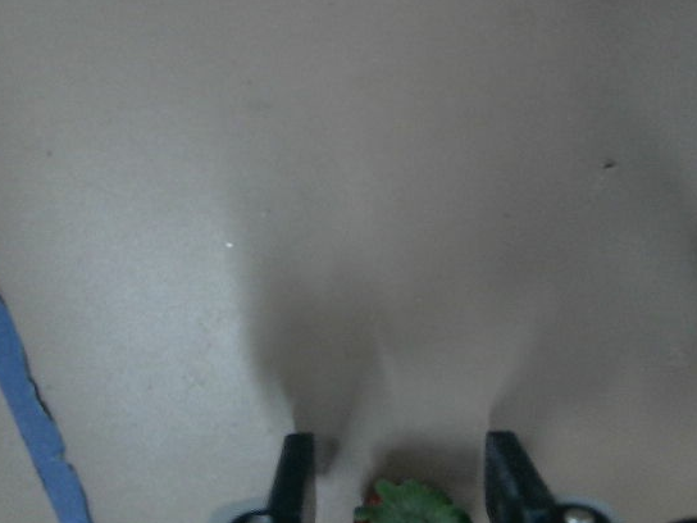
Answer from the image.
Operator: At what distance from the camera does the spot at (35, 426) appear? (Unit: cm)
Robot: about 15.2 cm
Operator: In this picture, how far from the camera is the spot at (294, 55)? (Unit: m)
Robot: about 0.129 m
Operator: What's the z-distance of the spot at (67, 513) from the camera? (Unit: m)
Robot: about 0.159 m
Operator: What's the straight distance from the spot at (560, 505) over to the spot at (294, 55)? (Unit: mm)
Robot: about 108 mm
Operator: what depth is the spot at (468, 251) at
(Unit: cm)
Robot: about 14.1 cm
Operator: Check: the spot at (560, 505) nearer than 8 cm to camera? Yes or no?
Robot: no
